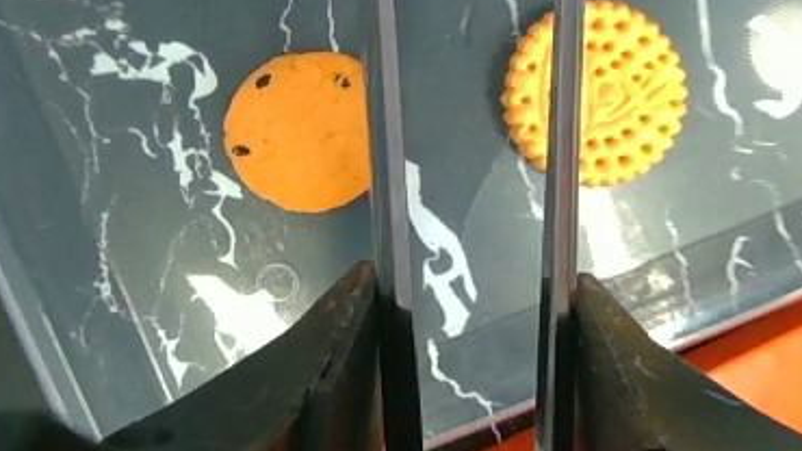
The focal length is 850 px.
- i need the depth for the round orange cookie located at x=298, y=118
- 21.4 cm
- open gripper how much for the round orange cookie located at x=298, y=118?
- 3.6 cm
